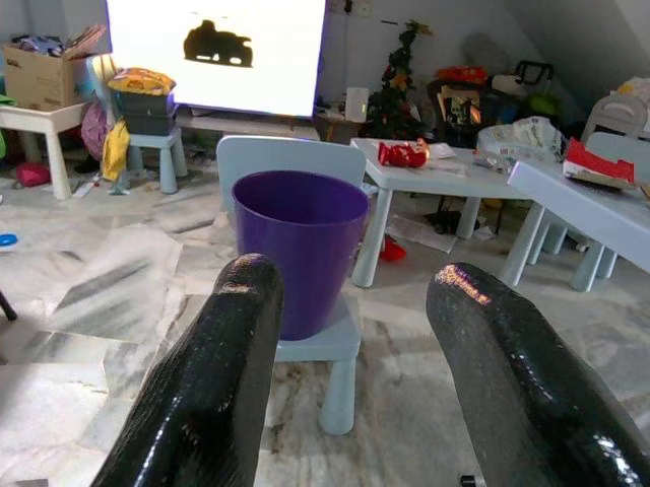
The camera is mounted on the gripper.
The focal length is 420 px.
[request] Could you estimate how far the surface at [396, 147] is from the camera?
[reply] ~151.2 centimeters
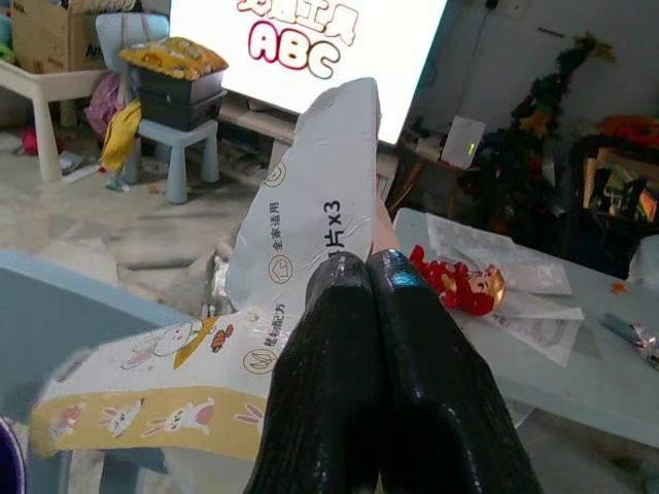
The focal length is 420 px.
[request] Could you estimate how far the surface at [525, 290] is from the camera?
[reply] ~91.9 centimeters
